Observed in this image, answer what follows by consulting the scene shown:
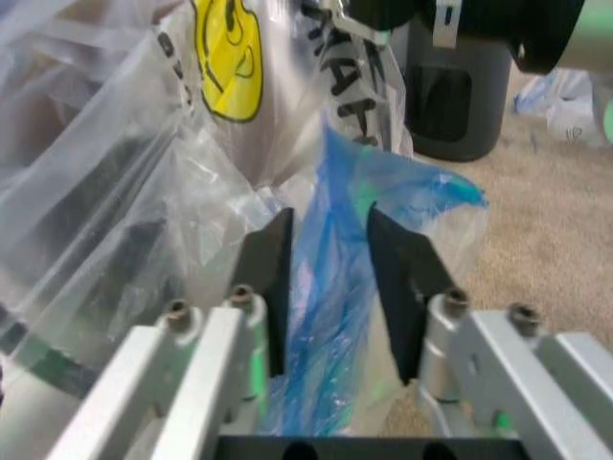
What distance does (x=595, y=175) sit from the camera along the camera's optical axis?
0.638 meters

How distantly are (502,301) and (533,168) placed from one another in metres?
0.344

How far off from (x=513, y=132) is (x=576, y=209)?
266 mm

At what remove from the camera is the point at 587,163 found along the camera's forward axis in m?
0.666

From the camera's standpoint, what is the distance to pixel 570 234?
0.547 meters

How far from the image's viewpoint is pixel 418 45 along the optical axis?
27.52 inches

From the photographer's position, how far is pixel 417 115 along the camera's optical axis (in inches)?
30.30

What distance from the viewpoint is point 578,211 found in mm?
581

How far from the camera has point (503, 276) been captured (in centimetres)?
51.2

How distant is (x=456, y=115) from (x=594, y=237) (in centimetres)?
31.5

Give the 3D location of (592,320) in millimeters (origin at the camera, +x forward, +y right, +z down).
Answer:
(437, 407, 94)

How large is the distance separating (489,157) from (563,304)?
14.20 inches

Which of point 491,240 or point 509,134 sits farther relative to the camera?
point 509,134

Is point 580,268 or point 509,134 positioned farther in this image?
point 509,134

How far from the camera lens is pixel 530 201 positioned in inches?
24.36

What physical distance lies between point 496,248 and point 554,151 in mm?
326

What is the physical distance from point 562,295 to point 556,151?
1.219 feet

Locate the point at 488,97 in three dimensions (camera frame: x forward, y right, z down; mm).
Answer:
(694, 413, -227)

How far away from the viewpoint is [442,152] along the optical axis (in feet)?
2.501

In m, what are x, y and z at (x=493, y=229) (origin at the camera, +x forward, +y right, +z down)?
(0.585, 0.357, -0.004)
